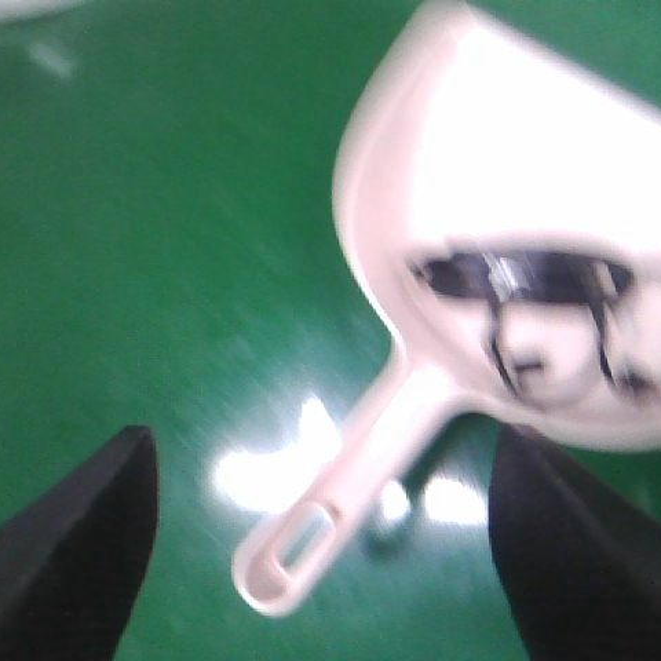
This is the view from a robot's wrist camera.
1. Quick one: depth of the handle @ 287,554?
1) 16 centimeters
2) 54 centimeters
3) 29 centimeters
3)
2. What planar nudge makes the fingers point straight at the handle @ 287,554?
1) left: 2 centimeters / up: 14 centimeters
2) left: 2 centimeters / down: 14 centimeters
2)
